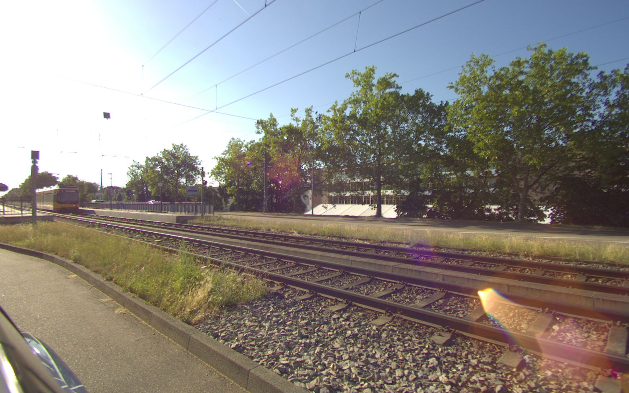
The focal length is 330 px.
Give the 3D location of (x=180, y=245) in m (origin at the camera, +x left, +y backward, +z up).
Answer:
(4.09, -10.35, -1.54)

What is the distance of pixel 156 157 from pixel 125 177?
19610 mm

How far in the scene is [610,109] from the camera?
19096 mm

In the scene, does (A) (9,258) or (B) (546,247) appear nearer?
(B) (546,247)

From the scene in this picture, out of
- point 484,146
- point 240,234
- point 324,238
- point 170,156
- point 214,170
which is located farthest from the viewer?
point 170,156

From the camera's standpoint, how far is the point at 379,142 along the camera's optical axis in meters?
29.5

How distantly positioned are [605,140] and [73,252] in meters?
25.6

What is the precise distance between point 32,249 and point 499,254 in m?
12.6

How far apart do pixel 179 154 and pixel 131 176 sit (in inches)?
799

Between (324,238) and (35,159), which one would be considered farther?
(35,159)

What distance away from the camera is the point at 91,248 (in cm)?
836

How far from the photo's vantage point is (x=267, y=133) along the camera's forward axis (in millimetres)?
39735

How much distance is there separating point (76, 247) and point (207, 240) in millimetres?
3367

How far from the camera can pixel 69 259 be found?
7.39 meters

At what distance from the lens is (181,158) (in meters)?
66.9

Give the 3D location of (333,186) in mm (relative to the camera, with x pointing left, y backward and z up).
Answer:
(-3092, -43011, 1124)

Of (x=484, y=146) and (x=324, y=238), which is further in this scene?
(x=484, y=146)

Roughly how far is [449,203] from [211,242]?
92.4 feet

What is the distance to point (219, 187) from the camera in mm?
54254

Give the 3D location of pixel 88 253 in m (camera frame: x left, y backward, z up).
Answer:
(5.21, -7.72, -1.33)

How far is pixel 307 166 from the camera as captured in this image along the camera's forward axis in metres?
45.2

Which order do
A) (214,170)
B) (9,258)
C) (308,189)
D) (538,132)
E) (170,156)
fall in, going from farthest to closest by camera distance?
1. (170,156)
2. (214,170)
3. (308,189)
4. (538,132)
5. (9,258)

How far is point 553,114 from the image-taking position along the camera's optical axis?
20.5 metres
